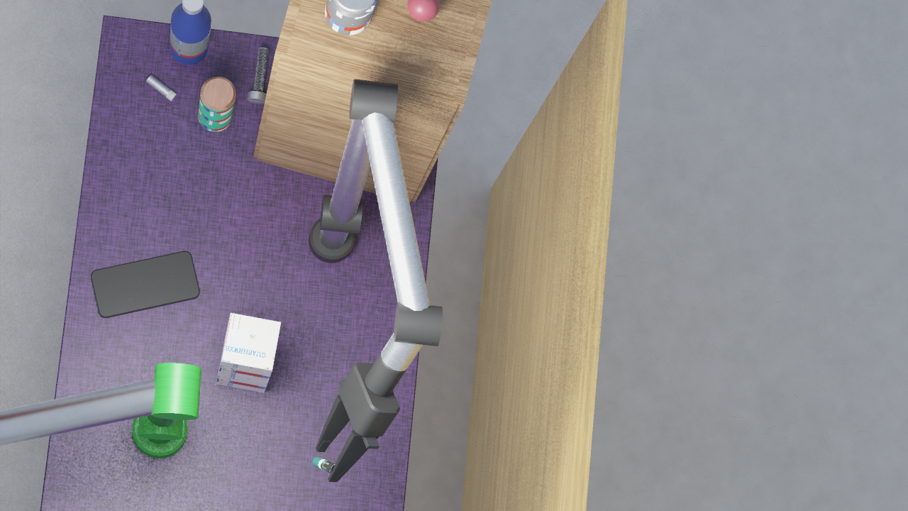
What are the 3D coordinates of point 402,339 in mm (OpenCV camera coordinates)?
(-66, 109, 3289)

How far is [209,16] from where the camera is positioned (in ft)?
12.503

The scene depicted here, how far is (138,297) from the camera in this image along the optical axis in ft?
12.625

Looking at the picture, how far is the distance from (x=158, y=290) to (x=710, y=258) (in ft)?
4.497

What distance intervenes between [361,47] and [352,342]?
0.649m

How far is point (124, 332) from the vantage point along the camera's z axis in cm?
384.3

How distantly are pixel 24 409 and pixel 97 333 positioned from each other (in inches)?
13.55

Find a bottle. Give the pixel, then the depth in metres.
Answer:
[189,32], 3.792 metres

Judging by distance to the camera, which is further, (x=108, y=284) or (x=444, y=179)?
(x=444, y=179)

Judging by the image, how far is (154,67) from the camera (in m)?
3.933

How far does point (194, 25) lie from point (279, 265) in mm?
394

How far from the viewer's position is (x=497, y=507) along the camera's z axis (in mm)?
4201

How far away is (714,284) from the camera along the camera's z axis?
15.896ft

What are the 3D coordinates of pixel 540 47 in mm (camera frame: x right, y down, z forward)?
(166, -399, 4897)

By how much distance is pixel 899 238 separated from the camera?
491.1 centimetres

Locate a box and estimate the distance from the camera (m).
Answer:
(248,353), 3.647 m

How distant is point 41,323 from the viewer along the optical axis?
466.6 cm

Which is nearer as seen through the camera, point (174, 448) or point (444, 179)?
point (174, 448)

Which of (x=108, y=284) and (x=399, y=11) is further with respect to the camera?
(x=108, y=284)
